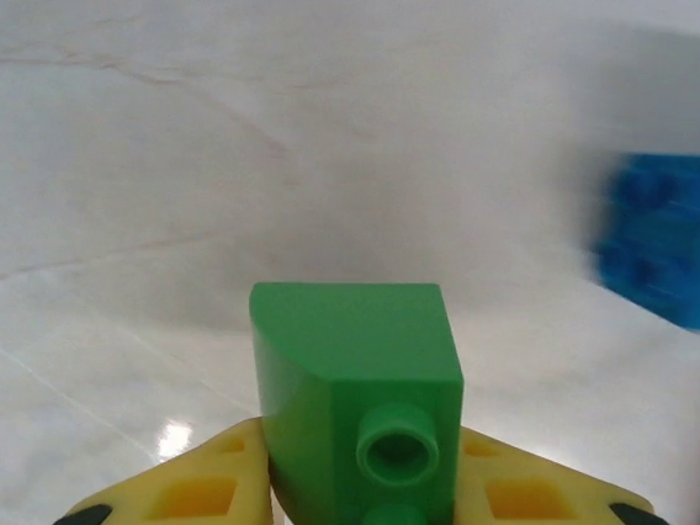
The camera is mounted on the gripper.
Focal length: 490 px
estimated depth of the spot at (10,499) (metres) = 0.123
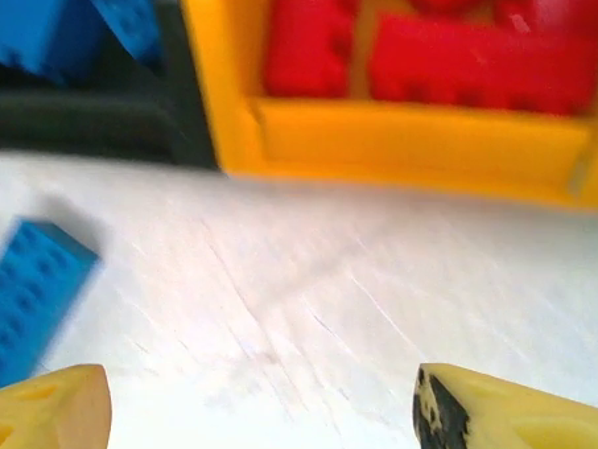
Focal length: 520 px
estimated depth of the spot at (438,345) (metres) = 0.188
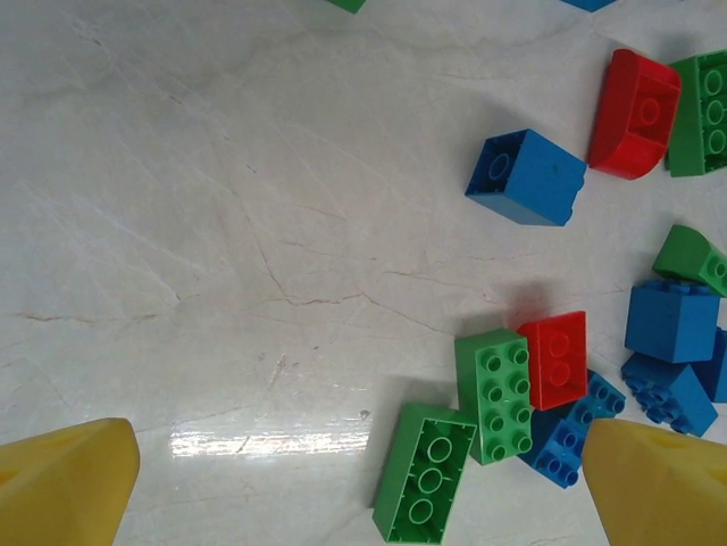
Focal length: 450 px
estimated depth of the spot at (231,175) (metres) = 0.187
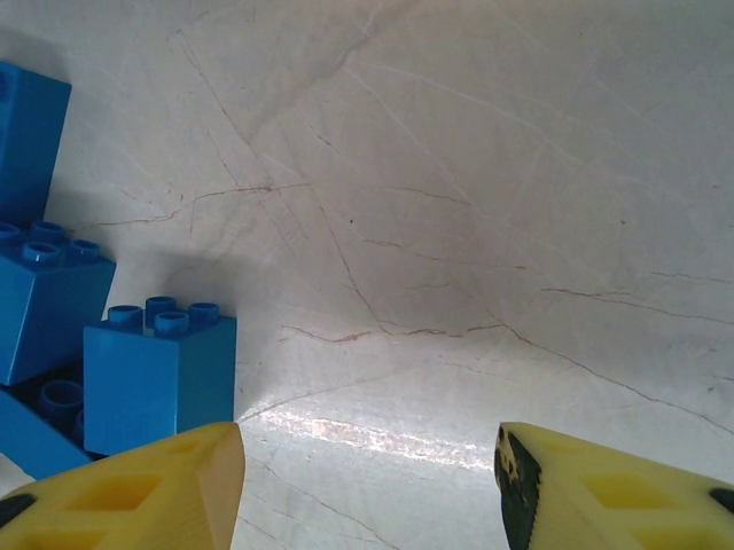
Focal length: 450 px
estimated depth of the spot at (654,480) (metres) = 0.066
